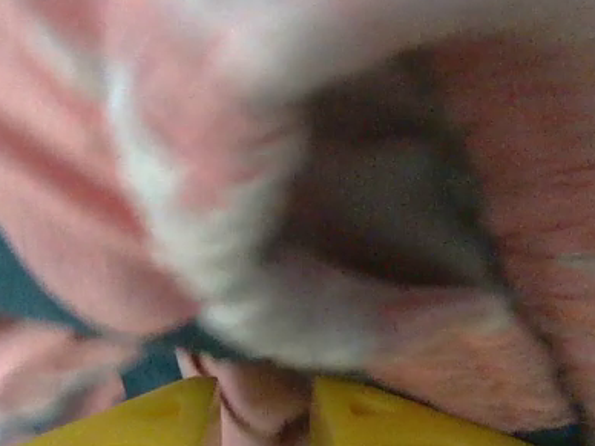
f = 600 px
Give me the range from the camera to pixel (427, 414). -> about 7.8 cm
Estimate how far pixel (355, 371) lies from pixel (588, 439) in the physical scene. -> about 2.8 cm
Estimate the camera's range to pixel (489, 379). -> about 6.9 cm
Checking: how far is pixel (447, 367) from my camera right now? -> about 7.0 cm
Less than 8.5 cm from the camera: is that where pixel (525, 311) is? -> yes
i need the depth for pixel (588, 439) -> about 6.8 cm
